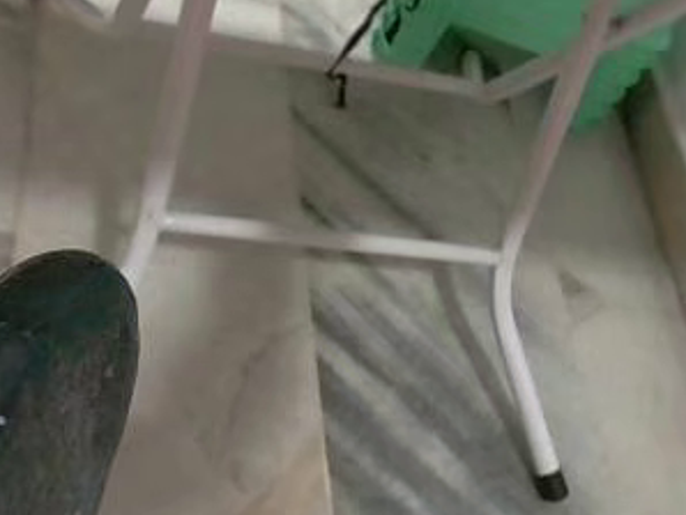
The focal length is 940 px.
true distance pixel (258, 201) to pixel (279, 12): 0.288 meters
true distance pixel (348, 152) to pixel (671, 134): 0.425 meters
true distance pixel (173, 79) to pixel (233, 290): 0.257 meters
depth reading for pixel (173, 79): 0.714 meters
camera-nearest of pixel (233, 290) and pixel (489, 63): Pixel (233, 290)
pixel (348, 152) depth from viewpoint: 1.035 meters
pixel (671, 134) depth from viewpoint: 1.147 meters
